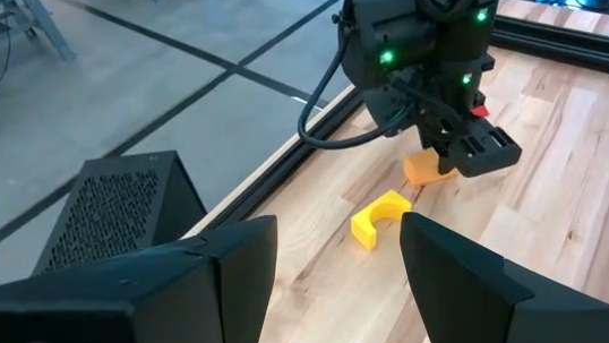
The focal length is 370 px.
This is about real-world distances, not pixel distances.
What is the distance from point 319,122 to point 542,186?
0.945 feet

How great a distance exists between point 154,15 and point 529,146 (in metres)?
3.148

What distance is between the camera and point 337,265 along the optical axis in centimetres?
39.0

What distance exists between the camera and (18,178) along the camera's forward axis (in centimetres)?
179.7

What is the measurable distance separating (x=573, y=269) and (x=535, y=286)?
0.382m

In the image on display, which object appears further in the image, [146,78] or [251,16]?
[251,16]

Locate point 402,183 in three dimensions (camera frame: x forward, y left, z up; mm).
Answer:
(454, -121, -15)

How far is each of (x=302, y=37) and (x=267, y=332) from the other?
236.4cm

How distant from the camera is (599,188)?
0.421m

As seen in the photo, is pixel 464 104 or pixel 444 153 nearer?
pixel 464 104

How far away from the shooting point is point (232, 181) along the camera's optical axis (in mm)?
1638

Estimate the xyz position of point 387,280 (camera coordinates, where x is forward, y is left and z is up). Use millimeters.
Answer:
(374, -84, -110)

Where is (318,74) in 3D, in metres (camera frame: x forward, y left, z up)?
(2.159, -0.083, 0.576)

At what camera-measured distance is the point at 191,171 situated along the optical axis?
1707 millimetres

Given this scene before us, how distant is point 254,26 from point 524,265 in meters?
2.615

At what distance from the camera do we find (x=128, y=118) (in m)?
2.043

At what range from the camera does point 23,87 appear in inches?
93.83

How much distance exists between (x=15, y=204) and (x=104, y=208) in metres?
1.228

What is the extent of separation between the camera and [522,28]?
636mm

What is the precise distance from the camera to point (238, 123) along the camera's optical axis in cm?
191.4

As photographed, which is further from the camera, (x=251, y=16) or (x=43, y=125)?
(x=251, y=16)

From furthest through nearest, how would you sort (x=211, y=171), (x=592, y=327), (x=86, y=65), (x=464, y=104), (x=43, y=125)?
(x=86, y=65)
(x=43, y=125)
(x=211, y=171)
(x=464, y=104)
(x=592, y=327)

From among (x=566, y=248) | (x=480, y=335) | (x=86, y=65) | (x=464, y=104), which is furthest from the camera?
(x=86, y=65)
